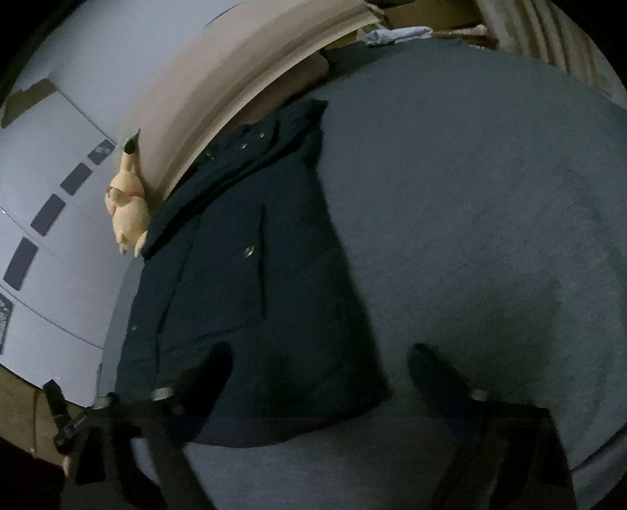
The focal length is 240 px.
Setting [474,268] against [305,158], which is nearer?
[474,268]

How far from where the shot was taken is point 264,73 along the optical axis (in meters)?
0.467

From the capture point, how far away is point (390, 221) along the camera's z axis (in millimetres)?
179

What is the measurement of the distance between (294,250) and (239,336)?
0.084 m

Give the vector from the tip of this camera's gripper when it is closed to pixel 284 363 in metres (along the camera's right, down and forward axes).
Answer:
(-0.024, 0.021, 0.026)

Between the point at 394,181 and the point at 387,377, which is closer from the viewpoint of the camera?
the point at 387,377

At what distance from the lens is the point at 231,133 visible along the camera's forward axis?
511 mm

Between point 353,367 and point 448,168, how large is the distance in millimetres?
178

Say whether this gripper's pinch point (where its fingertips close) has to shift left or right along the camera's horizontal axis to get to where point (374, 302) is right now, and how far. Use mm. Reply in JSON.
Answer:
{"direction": "right", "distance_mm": 36}

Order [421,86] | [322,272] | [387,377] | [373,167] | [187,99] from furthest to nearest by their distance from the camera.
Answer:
[187,99], [421,86], [373,167], [322,272], [387,377]

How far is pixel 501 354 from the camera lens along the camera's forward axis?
98 mm

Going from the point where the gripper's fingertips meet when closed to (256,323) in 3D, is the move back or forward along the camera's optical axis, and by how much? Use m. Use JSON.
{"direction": "forward", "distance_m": 0.050}

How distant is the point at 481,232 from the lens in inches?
5.30

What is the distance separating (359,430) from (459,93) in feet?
1.321

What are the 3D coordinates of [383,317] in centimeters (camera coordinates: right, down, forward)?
(4.1, 2.4, 14.6)

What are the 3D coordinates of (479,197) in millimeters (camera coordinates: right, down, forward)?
(122, -61, 146)

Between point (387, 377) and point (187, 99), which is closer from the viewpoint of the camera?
point (387, 377)

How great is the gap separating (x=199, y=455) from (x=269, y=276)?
191 millimetres

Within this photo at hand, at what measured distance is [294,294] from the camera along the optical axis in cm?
17.7

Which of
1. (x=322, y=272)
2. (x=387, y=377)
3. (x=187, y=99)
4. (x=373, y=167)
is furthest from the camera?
(x=187, y=99)

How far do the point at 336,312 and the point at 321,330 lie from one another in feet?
0.051

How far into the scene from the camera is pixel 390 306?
0.147 meters

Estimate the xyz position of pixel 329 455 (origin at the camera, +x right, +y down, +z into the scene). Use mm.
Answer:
(7, 107, 117)

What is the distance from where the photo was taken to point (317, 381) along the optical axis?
0.140 m

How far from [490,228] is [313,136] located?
0.915 feet

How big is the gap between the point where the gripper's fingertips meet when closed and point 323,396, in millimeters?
35

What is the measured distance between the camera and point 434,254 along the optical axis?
14.7 centimetres
